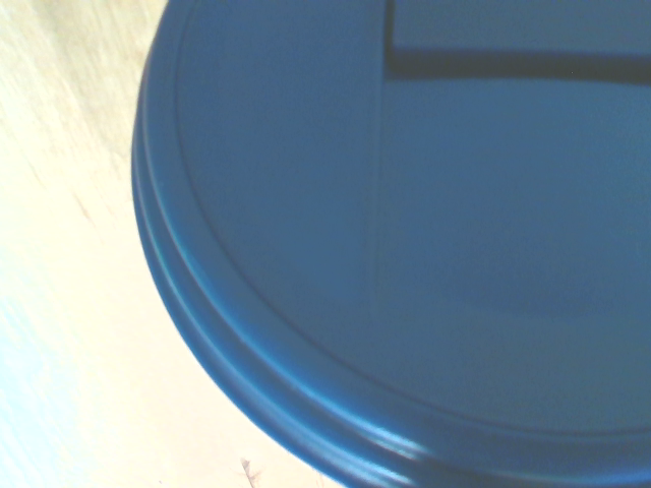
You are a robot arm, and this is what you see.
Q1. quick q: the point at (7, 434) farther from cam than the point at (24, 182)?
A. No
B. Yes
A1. B

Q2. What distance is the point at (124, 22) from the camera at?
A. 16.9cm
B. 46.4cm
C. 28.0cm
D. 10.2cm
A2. C

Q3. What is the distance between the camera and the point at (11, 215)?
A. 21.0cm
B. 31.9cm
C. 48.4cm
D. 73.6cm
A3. B

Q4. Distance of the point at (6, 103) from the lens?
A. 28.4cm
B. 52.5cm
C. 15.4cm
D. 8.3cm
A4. A

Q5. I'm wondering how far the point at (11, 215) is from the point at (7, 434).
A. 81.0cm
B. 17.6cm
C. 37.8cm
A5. B

